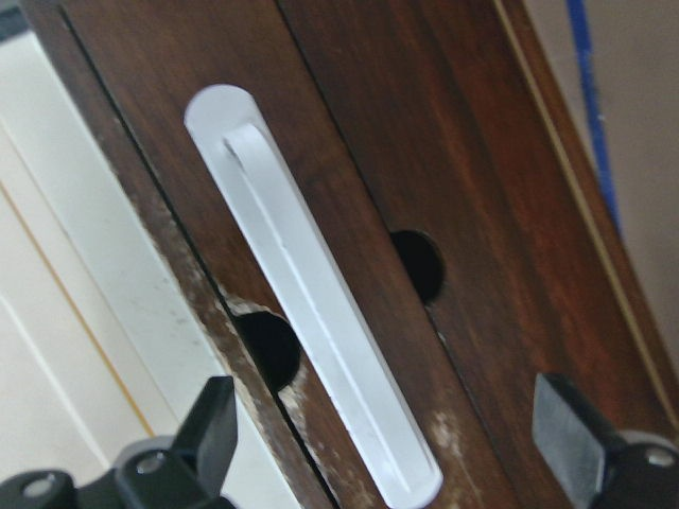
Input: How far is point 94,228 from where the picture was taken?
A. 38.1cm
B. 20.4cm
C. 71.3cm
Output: B
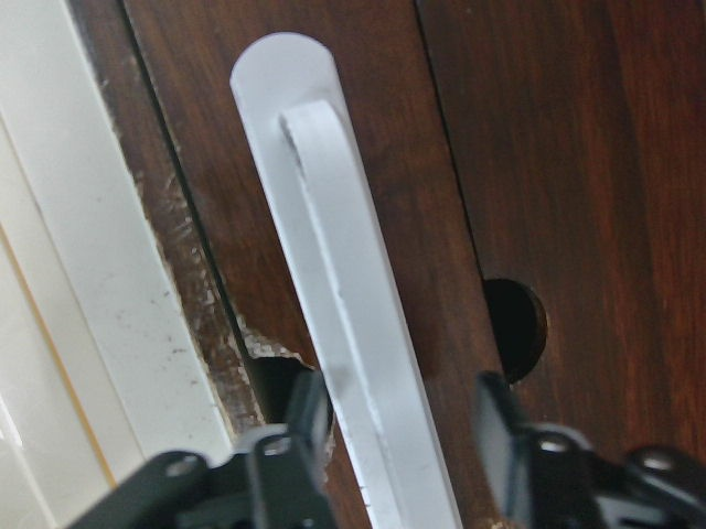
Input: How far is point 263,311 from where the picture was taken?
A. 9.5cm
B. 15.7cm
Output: B
